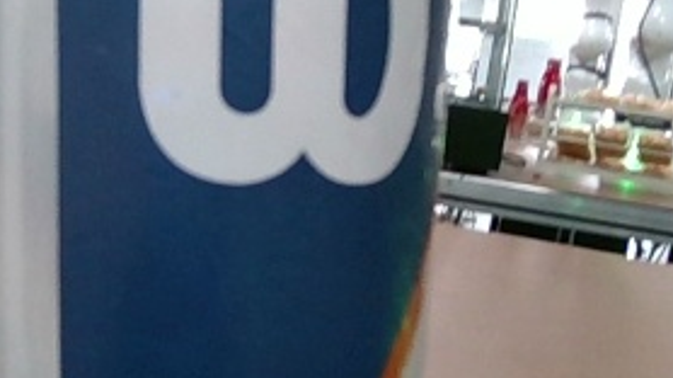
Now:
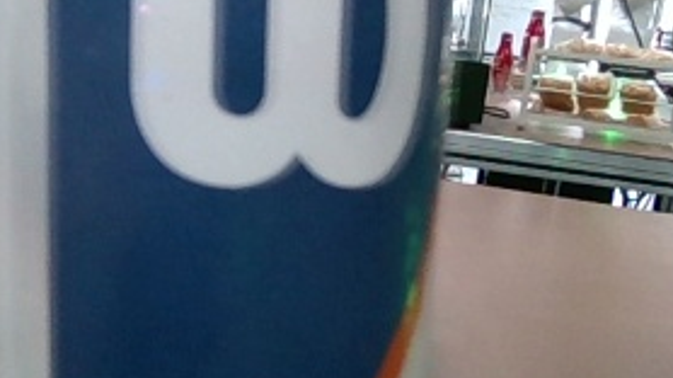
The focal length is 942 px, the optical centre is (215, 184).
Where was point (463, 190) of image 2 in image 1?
[477, 236]
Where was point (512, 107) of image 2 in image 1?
[528, 155]
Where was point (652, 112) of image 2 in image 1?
[669, 163]
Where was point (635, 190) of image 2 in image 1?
[650, 241]
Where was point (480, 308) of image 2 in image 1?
[506, 360]
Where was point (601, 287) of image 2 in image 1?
[625, 340]
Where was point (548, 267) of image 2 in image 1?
[571, 319]
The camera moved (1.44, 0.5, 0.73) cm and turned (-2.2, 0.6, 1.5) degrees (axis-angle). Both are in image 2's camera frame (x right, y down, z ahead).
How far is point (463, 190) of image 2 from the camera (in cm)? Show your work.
Same point in image 1: (477, 236)
Lens distortion: small
Corrected for the turn = (477, 236) rotated by (2.2, -0.6, -1.5) degrees = (467, 193)
Disparity in x = 467 - 463 = 4 px, too small to triangulate
Estimated depth ≈ 109.7 cm
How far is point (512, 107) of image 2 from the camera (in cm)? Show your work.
Same point in image 1: (528, 155)
Lens distortion: small
Corrected for the turn = (528, 155) rotated by (2.2, -0.6, -1.5) degrees = (516, 111)
Disparity in x = 516 - 512 = 4 px, too small to triangulate
Estimated depth ≈ 207.4 cm
